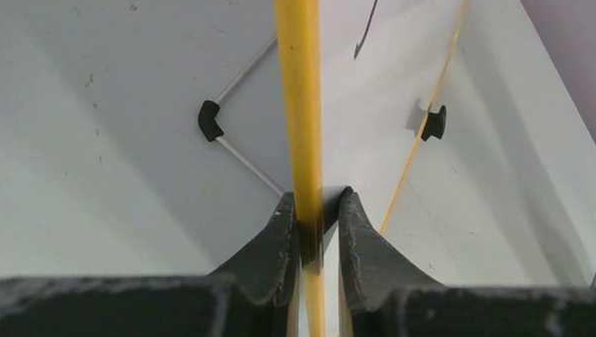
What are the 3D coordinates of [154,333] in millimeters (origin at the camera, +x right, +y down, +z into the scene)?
(-11, 12, 33)

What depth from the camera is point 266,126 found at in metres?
0.299

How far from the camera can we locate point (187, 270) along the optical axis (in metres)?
0.246

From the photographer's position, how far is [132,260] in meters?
0.232

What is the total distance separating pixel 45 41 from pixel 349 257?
22.3cm

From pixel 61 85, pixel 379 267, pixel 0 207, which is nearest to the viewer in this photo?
pixel 379 267

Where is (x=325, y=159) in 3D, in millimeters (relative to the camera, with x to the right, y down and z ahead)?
(7, -3, 110)

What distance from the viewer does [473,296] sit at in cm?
3.3

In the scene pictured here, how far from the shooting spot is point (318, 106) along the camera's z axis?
92mm

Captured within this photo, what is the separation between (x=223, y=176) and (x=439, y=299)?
0.805ft

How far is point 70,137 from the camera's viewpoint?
23.0 cm

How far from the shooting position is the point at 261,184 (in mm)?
286

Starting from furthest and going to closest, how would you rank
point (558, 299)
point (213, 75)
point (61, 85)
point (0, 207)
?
point (213, 75) > point (61, 85) > point (0, 207) > point (558, 299)

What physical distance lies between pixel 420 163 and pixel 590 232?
1.090 ft

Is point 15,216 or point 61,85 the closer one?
point 15,216

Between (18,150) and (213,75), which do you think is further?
(213,75)

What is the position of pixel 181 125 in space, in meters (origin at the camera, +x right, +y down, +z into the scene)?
(-0.070, -0.027, 0.265)

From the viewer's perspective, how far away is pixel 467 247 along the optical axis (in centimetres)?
39.1

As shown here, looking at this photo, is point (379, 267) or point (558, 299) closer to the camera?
point (558, 299)

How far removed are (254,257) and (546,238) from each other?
0.491m

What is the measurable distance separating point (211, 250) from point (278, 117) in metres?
0.105

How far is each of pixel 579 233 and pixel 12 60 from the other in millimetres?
605

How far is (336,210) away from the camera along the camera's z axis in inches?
5.24
